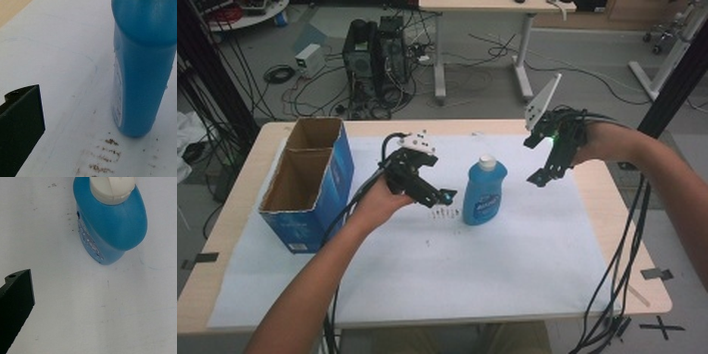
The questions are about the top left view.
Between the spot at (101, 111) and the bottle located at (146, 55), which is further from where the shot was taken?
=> Farther: the spot at (101, 111)
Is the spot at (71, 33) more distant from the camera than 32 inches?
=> No
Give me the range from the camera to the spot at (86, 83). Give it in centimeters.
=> 29.8 centimeters from the camera.
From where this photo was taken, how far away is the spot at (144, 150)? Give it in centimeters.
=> Depth: 23.3 centimeters.
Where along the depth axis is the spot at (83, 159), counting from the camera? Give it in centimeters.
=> Depth: 23.6 centimeters.
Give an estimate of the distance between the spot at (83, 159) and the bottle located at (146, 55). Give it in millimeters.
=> ~154 millimeters
